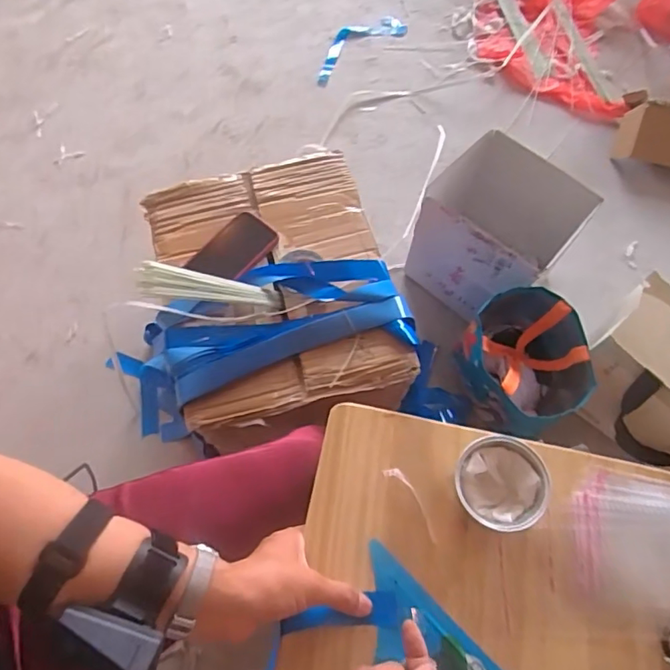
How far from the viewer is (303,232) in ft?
2.90

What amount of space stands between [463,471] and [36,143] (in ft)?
4.58

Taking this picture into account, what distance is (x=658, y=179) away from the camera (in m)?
1.35

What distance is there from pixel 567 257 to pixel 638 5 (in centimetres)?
91.9

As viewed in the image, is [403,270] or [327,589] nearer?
[327,589]

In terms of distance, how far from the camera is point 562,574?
482 mm

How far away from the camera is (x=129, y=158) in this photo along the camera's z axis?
1.36 metres

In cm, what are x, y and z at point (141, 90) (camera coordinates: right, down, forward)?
(-52.0, -65.6, 143.8)

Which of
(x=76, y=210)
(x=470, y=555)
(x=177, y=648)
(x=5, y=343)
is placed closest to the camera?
(x=470, y=555)

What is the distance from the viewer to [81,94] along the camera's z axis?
143.4cm

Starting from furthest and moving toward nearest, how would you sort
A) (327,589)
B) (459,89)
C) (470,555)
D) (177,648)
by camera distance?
(459,89) > (177,648) > (470,555) > (327,589)

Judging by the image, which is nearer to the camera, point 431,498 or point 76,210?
point 431,498

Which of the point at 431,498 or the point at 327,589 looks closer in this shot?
the point at 327,589

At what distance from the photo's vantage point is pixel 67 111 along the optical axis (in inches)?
55.62

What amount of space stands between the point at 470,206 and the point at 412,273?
19.5cm

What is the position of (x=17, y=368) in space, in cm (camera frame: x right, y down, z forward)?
(-68.3, 7.3, 113.8)

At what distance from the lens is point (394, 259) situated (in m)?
1.21

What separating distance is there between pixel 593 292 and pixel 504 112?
1.818 feet

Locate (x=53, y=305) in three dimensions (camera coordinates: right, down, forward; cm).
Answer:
(-62.0, -6.4, 116.8)

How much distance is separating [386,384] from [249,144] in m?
0.88

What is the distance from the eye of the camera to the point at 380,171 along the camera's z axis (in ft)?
4.42

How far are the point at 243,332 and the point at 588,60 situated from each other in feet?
4.40

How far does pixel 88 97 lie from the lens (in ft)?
4.69
